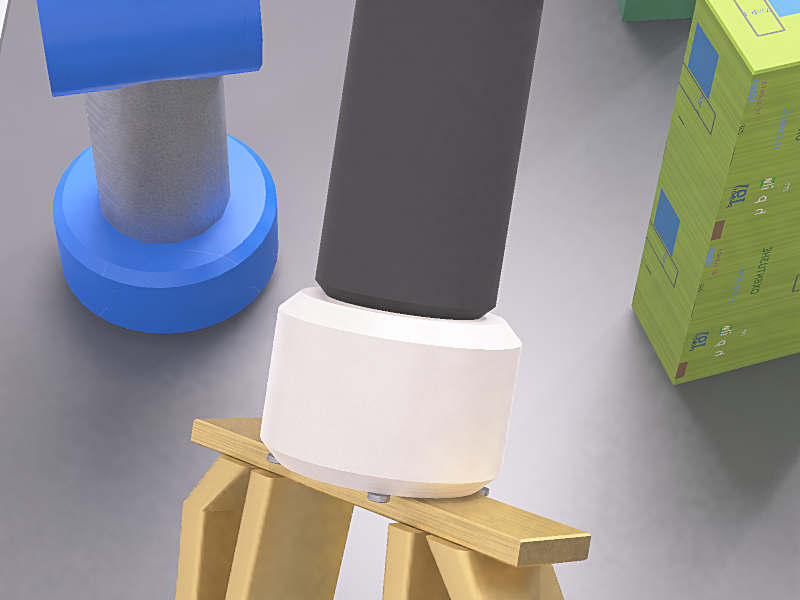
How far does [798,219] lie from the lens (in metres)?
0.61

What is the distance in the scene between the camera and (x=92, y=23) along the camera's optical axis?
0.56 metres

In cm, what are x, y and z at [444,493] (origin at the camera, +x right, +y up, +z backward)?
(1.0, -4.2, -39.0)

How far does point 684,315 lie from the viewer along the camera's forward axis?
0.64 metres

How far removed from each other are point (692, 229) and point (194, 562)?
0.823 feet

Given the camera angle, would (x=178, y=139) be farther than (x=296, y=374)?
Yes

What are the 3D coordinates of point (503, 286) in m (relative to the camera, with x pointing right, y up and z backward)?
(0.040, 0.005, -0.695)

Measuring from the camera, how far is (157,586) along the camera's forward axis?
23.92 inches

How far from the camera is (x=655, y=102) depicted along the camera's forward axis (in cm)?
76.0

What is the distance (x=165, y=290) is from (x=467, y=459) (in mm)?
283

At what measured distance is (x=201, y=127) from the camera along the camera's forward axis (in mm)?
621

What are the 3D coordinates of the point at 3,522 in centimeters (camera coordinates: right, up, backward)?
(-13.7, -7.7, -62.1)

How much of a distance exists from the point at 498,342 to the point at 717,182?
0.712ft

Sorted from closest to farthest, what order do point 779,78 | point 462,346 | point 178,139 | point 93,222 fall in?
point 462,346 → point 779,78 → point 178,139 → point 93,222

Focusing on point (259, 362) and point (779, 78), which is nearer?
point (779, 78)

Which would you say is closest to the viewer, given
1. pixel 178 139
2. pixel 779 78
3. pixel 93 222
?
pixel 779 78

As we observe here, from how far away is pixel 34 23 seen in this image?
77.8 cm

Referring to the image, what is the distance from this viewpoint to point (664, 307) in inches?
25.85

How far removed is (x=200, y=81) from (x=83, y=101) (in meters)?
0.16

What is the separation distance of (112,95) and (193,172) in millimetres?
46

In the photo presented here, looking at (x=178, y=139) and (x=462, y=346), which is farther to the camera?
(x=178, y=139)

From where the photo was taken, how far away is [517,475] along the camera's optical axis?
0.64 metres

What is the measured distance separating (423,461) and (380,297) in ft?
0.12
